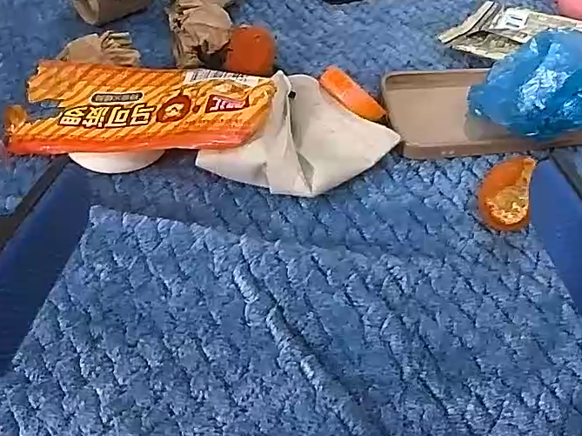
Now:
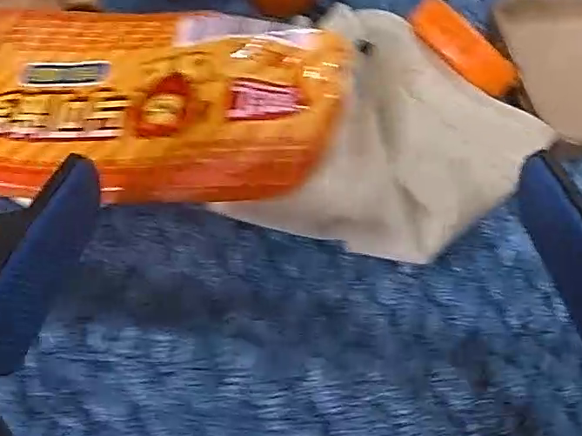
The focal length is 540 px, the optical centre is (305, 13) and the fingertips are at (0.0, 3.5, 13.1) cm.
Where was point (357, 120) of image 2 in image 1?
[278, 123]
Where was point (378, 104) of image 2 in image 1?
[294, 121]
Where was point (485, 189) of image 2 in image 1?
[351, 163]
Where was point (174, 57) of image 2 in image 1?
[181, 88]
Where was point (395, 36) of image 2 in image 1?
[308, 87]
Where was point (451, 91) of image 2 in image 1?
[338, 115]
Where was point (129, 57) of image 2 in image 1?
[155, 89]
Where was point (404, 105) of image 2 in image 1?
[309, 122]
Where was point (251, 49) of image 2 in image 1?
[223, 84]
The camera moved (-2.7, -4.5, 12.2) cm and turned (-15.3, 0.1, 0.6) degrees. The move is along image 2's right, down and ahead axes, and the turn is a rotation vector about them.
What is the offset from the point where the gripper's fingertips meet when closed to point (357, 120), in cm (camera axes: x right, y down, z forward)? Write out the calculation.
Same point in image 1: (278, 123)
Lens distortion: small
Without the rotation = (278, 123) rotated by (15.3, -0.1, -0.6) degrees = (278, -22)
Disparity in y = -22 - 120 = -142 px
Pixels from centre = -22 - 13 = -35 px
Depth = (focal length * move down - pixels from centre * move ahead) / disparity = (540 * (-4.5) - (-35) * 12.2) / (-142) = (-2430 - (-427)) / (-142) = -2003 / (-142) = 14.1 cm
Right of the camera = (x - centre x) * depth / focal length = (357 - 305) * 14.1 / 540 = 1.4 cm
Down from the camera = (y - centre y) * depth / focal length = (120 - 13) * 14.1 / 540 = 2.8 cm
Offset = (right, down, depth) - fingertips = (1.4, 2.8, 14.1) - (0.0, 3.5, 13.1) = (1.4, -0.7, 1.0) cm
Would closing now pinch that exact spot? maybe
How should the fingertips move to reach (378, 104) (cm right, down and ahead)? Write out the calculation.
Same point in image 1: (294, 121)
Lens distortion: small
Without the rotation = (294, 121) rotated by (15.3, -0.1, -0.6) degrees = (294, -25)
Disparity in y = -25 - 104 = -129 px
Pixels from centre = -25 - 13 = -38 px
Depth = (focal length * move down - pixels from centre * move ahead) / disparity = (540 * (-4.5) - (-38) * 12.2) / (-129) = (-2430 - (-463.6)) / (-129) = -1966.4 / (-129) = 15.2 cm
Right of the camera = (x - centre x) * depth / focal length = (378 - 305) * 15.2 / 540 = 2.1 cm
Down from the camera = (y - centre y) * depth / focal length = (104 - 13) * 15.2 / 540 = 2.6 cm
Offset = (right, down, depth) - fingertips = (2.1, 2.6, 15.2) - (0.0, 3.5, 13.1) = (2.1, -0.9, 2.1) cm
Would closing now pinch that exact spot? no
